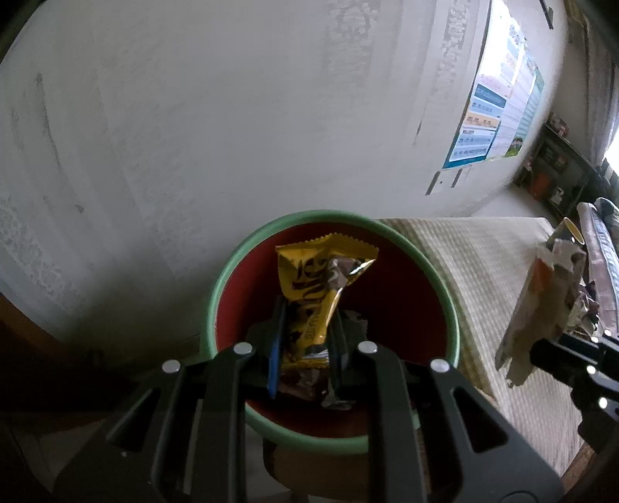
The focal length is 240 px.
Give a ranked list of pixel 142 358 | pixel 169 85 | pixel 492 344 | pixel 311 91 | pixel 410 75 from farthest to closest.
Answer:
pixel 142 358, pixel 410 75, pixel 311 91, pixel 492 344, pixel 169 85

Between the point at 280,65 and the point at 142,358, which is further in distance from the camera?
the point at 142,358

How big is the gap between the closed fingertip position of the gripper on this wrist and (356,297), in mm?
226

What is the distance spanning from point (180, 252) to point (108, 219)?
0.435 feet

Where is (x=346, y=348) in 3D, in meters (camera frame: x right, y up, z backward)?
(0.014, -0.037, -0.079)

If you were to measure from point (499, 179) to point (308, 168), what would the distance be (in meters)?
1.48

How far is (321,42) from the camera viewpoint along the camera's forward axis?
0.697 ft

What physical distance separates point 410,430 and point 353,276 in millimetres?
78

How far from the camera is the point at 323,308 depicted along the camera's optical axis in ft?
0.31

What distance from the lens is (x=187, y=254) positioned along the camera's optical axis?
1.139 ft

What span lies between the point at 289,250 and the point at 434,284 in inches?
7.24

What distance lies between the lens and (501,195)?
1.39 metres

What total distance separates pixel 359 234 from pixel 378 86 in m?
0.24

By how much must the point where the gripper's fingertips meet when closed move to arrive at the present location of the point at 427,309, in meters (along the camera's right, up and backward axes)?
(0.133, -0.039, -0.104)

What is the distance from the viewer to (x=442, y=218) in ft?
1.12

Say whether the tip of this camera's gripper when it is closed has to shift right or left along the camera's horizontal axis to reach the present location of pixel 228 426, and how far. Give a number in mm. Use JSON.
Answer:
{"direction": "left", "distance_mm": 20}

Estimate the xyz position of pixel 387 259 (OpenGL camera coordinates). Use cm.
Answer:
(9.6, -2.0, -27.8)

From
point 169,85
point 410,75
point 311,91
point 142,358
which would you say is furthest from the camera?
point 142,358

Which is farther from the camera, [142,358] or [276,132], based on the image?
[142,358]

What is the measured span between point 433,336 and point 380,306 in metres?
0.10

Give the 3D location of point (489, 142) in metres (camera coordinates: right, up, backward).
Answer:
(0.704, 0.394, -0.663)

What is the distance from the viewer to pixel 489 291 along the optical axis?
25.6 cm

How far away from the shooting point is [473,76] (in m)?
0.37

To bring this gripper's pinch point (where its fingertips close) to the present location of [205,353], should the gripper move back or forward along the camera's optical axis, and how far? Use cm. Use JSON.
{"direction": "forward", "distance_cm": 3.9}

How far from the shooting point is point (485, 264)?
11.32 inches

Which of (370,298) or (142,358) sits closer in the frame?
(370,298)

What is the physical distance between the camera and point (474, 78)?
37.3 cm
